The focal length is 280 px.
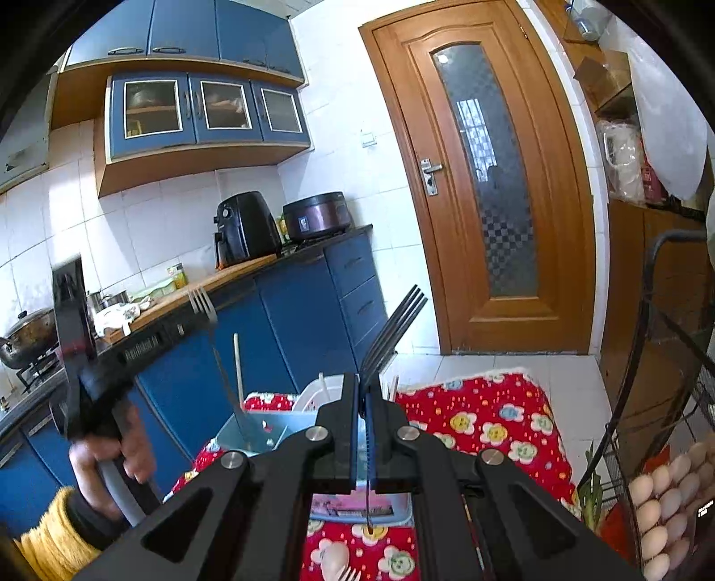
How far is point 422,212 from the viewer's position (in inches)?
48.86

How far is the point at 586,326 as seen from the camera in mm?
1022

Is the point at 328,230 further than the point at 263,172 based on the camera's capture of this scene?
No

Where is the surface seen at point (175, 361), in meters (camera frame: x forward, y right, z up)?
(0.583, -0.471, -0.132)

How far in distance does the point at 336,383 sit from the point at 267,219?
0.881m

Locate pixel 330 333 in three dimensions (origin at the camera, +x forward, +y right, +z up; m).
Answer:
(1.148, -0.116, -0.095)

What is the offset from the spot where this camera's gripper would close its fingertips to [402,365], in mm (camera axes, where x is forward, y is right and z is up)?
(1409, 251, -280)

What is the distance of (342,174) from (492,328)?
1.137m

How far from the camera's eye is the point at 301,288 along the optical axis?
39.46 inches

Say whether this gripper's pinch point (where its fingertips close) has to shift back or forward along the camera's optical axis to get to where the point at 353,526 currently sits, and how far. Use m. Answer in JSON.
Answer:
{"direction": "forward", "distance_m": 0.107}

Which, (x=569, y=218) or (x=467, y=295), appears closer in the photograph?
(x=569, y=218)

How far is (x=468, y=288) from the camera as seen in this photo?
51.06 inches

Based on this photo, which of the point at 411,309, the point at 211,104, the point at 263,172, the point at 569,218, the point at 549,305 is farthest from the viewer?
the point at 263,172

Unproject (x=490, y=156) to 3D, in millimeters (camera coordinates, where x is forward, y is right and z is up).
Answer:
(978, 590, 686)

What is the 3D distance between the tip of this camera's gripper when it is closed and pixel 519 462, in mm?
278

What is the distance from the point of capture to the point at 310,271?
1.046 m

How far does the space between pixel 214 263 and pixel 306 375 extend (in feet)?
2.313

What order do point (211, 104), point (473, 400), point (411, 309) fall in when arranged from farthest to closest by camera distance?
point (211, 104), point (473, 400), point (411, 309)

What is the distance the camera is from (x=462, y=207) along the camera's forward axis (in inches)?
45.10

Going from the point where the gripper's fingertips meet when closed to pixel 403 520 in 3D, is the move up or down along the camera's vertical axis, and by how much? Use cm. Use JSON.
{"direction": "down", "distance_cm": 19.8}

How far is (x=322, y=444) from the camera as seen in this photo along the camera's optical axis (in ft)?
0.245

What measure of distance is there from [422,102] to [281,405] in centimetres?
134.3

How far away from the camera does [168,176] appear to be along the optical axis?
0.913 meters

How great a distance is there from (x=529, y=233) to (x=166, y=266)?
162.3 cm

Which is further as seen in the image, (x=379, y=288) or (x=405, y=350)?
(x=405, y=350)

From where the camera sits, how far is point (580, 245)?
0.913 metres

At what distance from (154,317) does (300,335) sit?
1.808 feet
